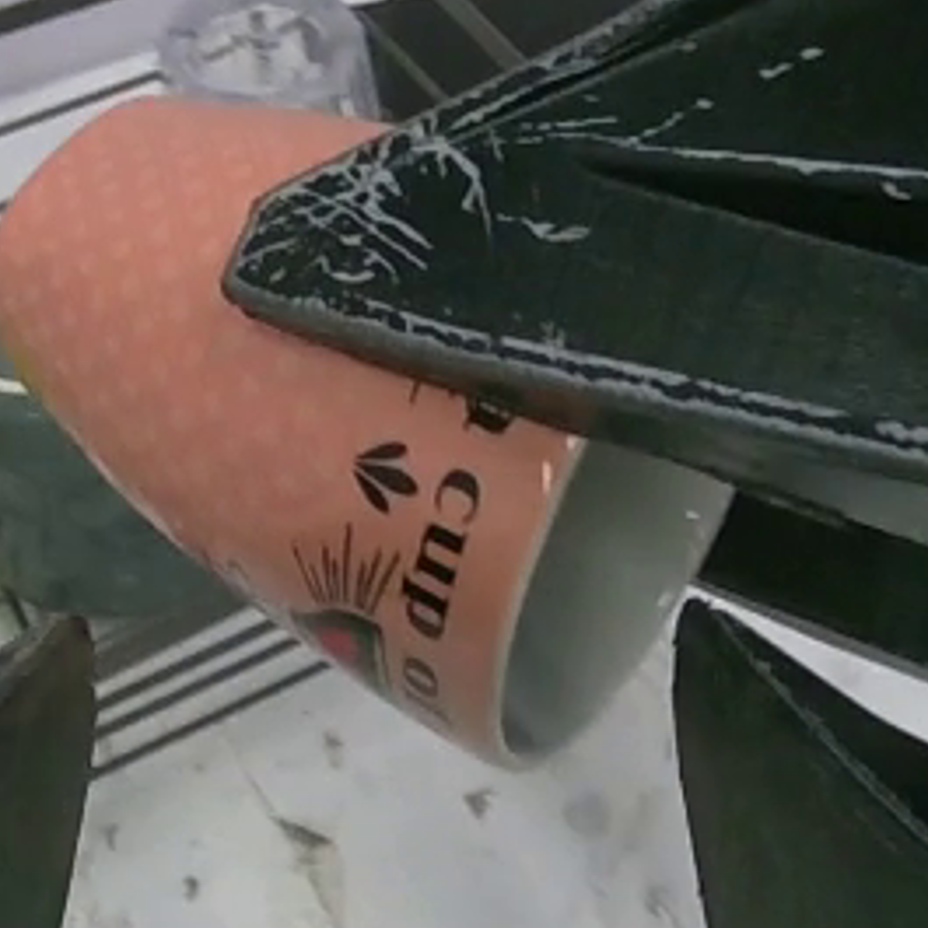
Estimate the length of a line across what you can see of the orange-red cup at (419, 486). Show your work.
Physical size ≈ 9.8 cm
Edges: (81, 134), (614, 689)
Size in the image = √((614 − 81)² + (689 − 134)²) = 769 px
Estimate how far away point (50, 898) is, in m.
0.130
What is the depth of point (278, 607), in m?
0.159
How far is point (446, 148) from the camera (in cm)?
13.3
